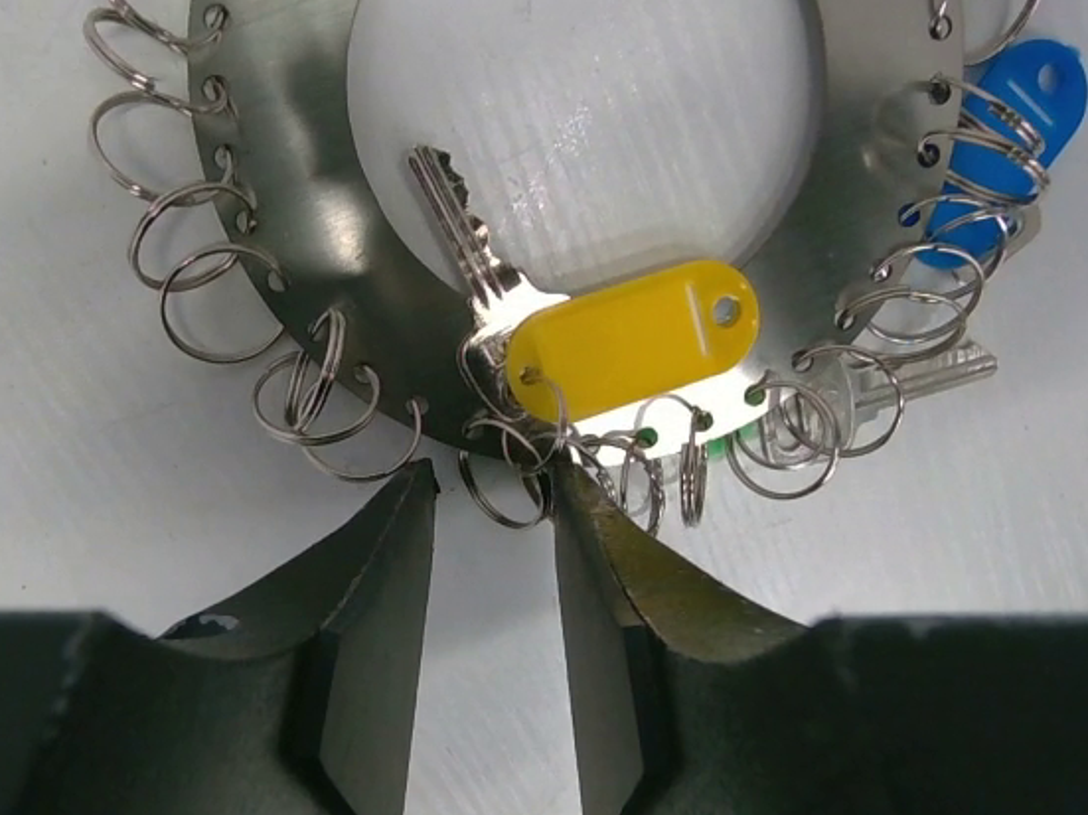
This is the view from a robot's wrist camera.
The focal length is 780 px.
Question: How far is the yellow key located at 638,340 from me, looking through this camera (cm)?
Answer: Depth: 14.5 cm.

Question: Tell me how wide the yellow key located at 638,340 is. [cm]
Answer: Around 2.2 cm, I'd say.

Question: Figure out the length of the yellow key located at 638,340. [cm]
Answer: I'd guess 5.0 cm.

